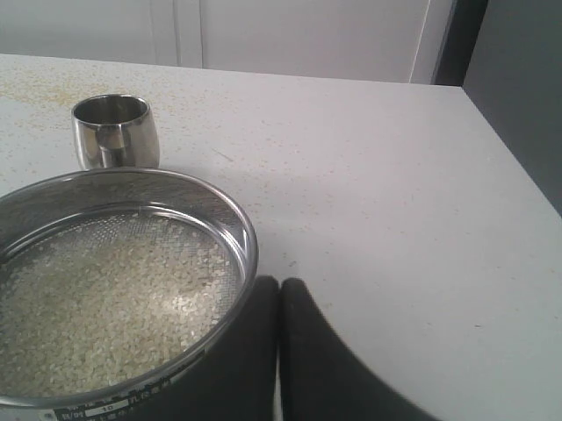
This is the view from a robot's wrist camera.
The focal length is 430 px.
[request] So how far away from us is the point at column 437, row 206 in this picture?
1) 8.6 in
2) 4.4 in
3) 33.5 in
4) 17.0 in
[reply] 4)
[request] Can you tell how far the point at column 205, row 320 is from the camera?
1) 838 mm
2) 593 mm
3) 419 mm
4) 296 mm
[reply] 4)
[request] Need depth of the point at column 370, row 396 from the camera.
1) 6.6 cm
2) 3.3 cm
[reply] 1)
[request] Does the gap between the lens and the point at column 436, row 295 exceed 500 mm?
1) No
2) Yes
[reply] 1)
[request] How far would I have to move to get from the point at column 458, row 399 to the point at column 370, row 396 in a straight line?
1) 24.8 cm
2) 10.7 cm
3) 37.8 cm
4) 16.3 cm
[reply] 1)
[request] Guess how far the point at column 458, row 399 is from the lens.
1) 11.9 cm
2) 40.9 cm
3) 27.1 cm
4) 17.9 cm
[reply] 3)
